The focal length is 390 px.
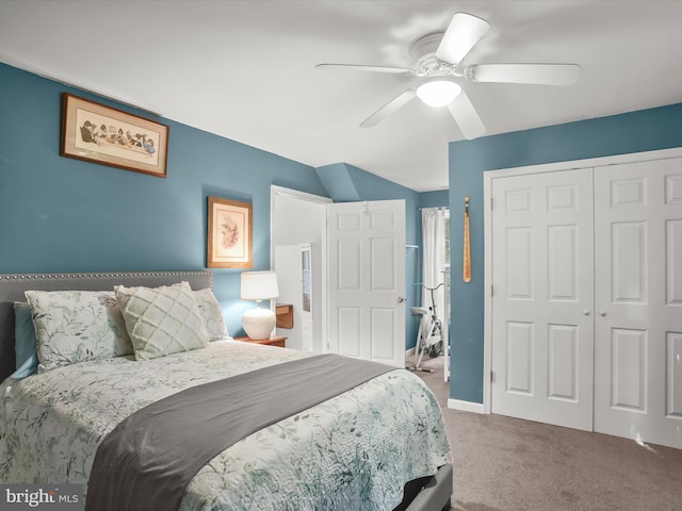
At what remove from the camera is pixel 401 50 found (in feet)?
6.79

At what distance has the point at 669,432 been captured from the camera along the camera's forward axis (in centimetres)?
281

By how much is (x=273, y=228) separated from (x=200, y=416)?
8.89 feet

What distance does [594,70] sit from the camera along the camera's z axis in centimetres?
232

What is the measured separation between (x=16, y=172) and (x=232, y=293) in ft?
5.78

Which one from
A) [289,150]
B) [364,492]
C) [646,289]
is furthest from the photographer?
[289,150]

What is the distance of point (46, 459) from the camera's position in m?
1.61

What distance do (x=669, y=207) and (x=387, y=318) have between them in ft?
8.37

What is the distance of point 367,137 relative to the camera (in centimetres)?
352

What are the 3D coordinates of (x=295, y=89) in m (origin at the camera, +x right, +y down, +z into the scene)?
(-0.29, -1.08, 2.55)

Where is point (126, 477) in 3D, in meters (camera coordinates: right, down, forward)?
(-0.67, 0.69, 1.22)

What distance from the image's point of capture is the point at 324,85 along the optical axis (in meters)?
2.48

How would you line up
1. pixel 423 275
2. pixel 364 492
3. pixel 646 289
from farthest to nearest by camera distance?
1. pixel 423 275
2. pixel 646 289
3. pixel 364 492

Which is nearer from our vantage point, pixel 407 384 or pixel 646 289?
pixel 407 384

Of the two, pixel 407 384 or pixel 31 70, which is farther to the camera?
pixel 31 70

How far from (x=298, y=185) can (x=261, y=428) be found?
3280mm

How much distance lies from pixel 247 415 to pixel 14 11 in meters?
2.09

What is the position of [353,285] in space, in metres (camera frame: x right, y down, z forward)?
(0.14, 0.34, 4.39)

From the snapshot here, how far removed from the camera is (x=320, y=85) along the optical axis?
2.48 m

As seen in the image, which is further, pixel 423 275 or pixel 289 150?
pixel 423 275

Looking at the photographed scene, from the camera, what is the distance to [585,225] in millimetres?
3102

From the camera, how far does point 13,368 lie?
216 cm

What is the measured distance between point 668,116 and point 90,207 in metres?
4.09
